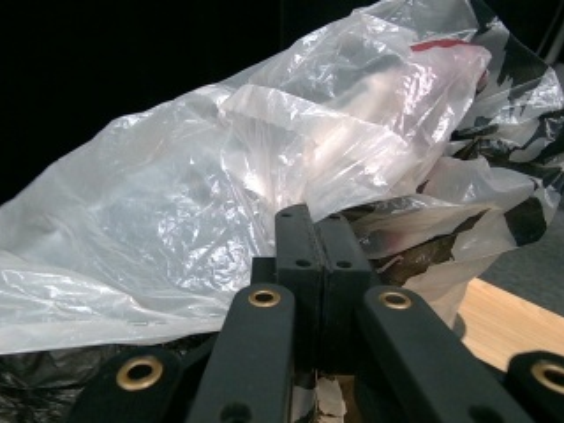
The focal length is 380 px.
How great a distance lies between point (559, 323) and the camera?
435 millimetres

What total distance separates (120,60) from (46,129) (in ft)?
0.994

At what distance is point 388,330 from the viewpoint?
2.48 inches

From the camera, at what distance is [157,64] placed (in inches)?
49.99

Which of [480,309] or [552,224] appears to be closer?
[480,309]

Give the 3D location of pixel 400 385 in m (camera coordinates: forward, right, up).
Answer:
(0.056, 0.017, -0.025)

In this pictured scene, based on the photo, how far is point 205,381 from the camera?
2.05 inches

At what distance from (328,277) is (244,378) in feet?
0.104

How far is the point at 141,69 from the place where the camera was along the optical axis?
4.025 ft

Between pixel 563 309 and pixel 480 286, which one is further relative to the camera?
pixel 563 309

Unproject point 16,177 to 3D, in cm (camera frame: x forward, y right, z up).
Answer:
(105.0, -74.2, 9.6)

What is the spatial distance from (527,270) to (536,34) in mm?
1005

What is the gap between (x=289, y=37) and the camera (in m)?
1.494

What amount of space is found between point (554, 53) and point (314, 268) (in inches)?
69.19

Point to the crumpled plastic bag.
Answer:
(254, 185)

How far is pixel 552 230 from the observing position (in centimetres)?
136.7

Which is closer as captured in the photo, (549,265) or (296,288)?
(296,288)

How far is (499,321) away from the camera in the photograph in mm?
438
